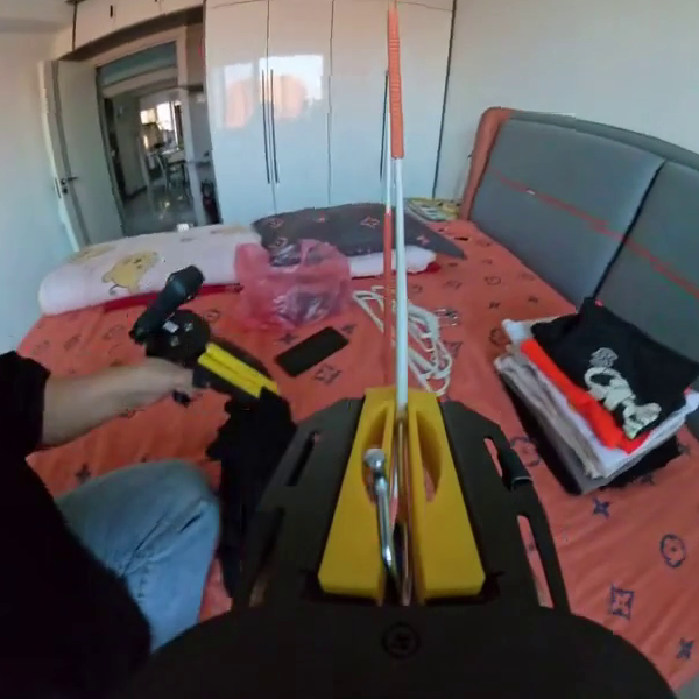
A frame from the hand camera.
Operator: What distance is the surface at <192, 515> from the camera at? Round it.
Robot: Around 40 centimeters
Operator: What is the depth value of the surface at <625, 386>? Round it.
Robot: Around 44 centimeters
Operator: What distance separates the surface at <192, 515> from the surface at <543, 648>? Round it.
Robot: Around 48 centimeters
